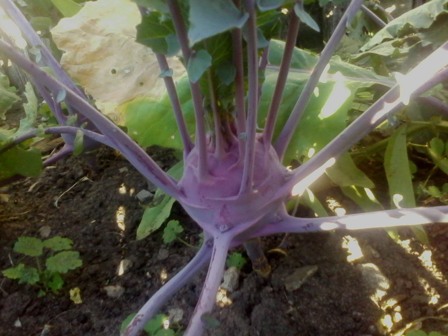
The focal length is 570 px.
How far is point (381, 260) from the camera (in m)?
0.46
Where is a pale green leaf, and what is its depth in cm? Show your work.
Pixel: (198, 65)
Edge pixels: (190, 81), (205, 50)
Size in the image = √((205 - 190)² + (81 - 50)²) = 34 px
True size ≈ 1.8 cm
Distance from the camera = focal length × true size / size in the image = 570 × 1.8 / 34 = 30.2 cm
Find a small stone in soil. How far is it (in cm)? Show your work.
Pixel: (299, 277)
Edge pixels: (285, 287), (316, 265)
Size in the image = √((316 - 285)² + (287 - 265)²) = 38 px
True size ≈ 3.1 cm
Distance from the camera = focal length × true size / size in the image = 570 × 3.1 / 38 = 46.5 cm
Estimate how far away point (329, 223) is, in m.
0.36
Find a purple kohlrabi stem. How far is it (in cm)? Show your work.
Pixel: (281, 79)
Edge pixels: (265, 148), (295, 13)
Size in the image = √((295 - 265)² + (148 - 13)²) = 138 px
True size ≈ 8.8 cm
Distance from the camera = focal length × true size / size in the image = 570 × 8.8 / 138 = 36.3 cm
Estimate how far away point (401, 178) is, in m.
0.46
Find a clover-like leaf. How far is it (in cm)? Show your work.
Pixel: (63, 261)
Edge pixels: (46, 265), (80, 259)
Size in the image = √((80 - 46)² + (265 - 259)²) = 35 px
True size ≈ 3.0 cm
Distance from the camera = focal length × true size / size in the image = 570 × 3.0 / 35 = 48.9 cm
